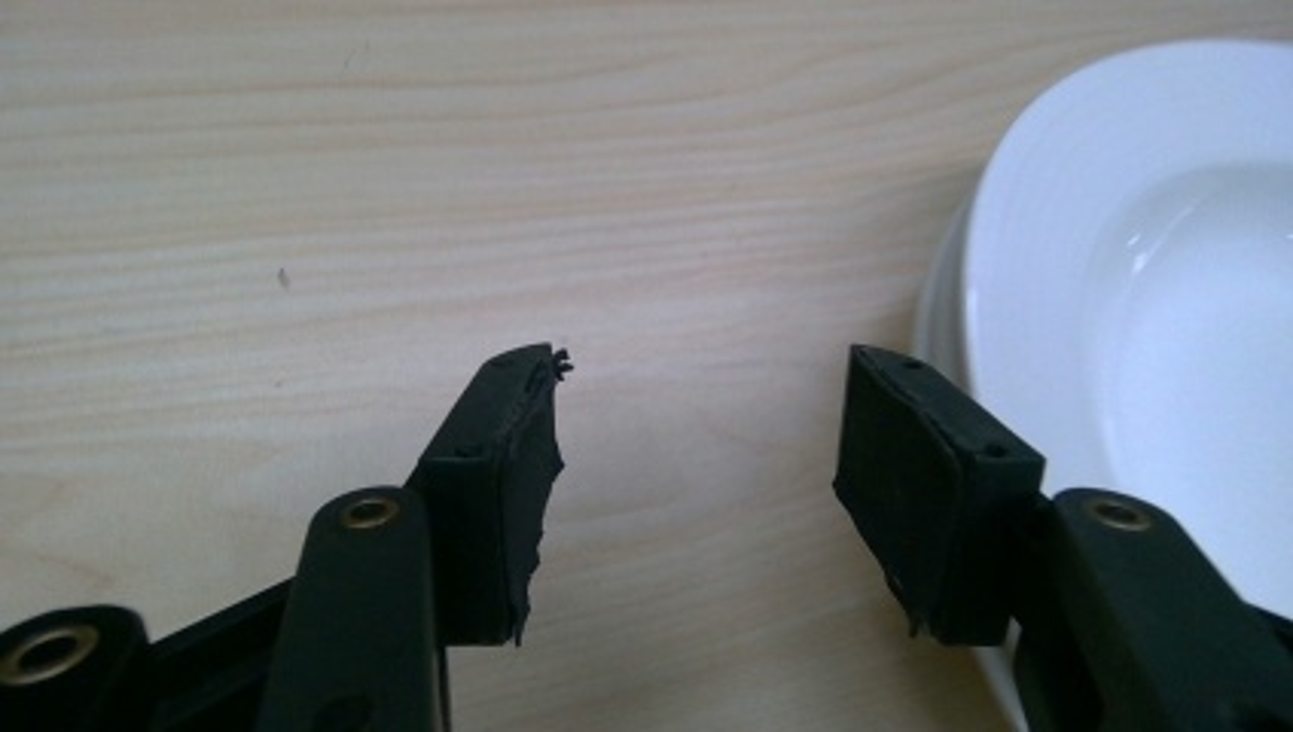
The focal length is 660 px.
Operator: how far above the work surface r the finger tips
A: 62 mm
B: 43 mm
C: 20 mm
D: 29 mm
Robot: B
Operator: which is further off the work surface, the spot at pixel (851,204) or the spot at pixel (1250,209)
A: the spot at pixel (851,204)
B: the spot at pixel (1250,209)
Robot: B
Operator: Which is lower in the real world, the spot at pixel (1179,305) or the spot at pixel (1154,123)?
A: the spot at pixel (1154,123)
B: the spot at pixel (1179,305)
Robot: B
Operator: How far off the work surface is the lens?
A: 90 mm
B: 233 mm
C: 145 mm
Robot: C
